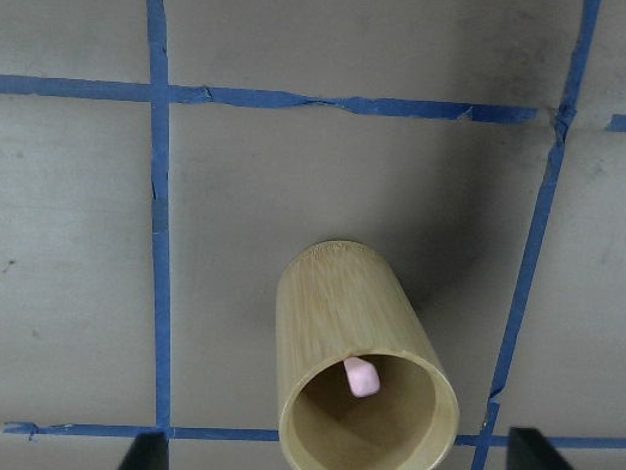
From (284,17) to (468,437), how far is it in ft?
1.047

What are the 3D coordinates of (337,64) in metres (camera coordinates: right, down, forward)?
(0.014, -0.096, 0.312)

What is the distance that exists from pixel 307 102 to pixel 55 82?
14.1 cm

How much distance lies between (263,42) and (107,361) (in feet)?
0.760

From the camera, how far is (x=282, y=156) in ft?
1.078

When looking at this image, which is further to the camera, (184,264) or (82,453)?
(82,453)

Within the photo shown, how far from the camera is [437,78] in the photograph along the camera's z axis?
0.318m

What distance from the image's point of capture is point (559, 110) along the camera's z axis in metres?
0.330

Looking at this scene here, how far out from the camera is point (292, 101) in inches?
12.51

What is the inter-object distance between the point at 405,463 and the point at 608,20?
263 millimetres

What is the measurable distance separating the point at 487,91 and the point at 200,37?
165 mm

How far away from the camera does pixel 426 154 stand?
334 millimetres

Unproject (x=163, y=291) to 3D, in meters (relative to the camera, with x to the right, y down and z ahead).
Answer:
(-0.096, 0.037, 0.355)

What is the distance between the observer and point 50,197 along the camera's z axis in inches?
12.92

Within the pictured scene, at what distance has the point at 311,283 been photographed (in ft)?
0.994

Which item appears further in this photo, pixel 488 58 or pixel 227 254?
pixel 227 254

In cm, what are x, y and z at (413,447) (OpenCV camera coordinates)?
(4.8, 10.3, 26.9)

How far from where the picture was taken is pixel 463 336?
0.382 meters

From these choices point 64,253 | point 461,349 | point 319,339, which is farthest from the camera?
point 461,349

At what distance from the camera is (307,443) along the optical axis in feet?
0.883

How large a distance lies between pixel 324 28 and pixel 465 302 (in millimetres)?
197

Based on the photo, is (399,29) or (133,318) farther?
(133,318)

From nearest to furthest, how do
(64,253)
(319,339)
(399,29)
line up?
(319,339) → (399,29) → (64,253)
